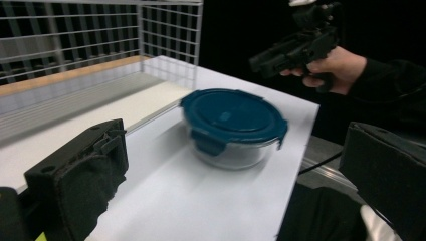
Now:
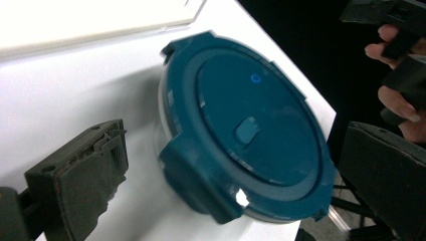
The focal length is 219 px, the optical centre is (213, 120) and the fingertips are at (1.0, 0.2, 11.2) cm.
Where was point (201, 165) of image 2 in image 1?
[205, 130]
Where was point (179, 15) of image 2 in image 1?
[184, 93]
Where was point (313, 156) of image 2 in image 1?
[269, 115]
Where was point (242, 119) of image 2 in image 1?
[221, 113]
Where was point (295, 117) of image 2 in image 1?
[253, 105]
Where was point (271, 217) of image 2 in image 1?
[249, 140]
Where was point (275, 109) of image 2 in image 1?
[241, 106]
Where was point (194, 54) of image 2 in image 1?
[193, 99]
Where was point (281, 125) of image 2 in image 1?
[244, 109]
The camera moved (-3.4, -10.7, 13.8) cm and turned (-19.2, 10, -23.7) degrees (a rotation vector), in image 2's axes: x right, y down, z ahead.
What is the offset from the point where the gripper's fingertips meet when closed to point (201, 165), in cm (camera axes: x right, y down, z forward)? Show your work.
Match in image 1: (205, 130)
Lens distortion: small
Without the rotation = (205, 130) rotated by (19.2, -10, 23.7) degrees = (178, 43)
Shift in y = 43 - 165 = -122 px
Pixels from centre = 43 - 120 = -77 px
Depth = (focal length * move down - pixels from centre * move ahead) / shift = (219 * (-10.7) - (-77) * 13.8) / (-122) = (-2343.3 - (-1062.6)) / (-122) = -1280.7 / (-122) = 10.5 cm
Right of the camera = (x - centre x) * depth / focal length = (201 - 213) * 10.5 / 219 = -0.6 cm
Down from the camera = (y - centre y) * depth / focal length = (165 - 120) * 10.5 / 219 = 2.2 cm
Offset = (right, down, depth) - fingertips = (-0.6, 2.2, 10.5) - (1.0, 0.2, 11.2) = (-1.6, 2.0, -0.7) cm
Between the fingers? maybe
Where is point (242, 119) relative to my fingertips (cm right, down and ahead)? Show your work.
Match in image 1: (221, 113)
Lens distortion: small
Without the rotation = (221, 113) rotated by (19.2, -10, 23.7) degrees = (201, 34)
Shift in y = 34 - 119 = -85 px
Pixels from centre = 34 - 120 = -86 px
Depth = (focal length * move down - pixels from centre * move ahead) / shift = (219 * (-10.7) - (-86) * 13.8) / (-85) = (-2343.3 - (-1186.8)) / (-85) = -1156.5 / (-85) = 13.6 cm
Right of the camera = (x - centre x) * depth / focal length = (242 - 213) * 13.6 / 219 = 1.8 cm
Down from the camera = (y - centre y) * depth / focal length = (119 - 120) * 13.6 / 219 = -0.1 cm
Offset = (right, down, depth) - fingertips = (1.8, -0.1, 13.6) - (1.0, 0.2, 11.2) = (0.8, -0.3, 2.4) cm
Between the fingers? no
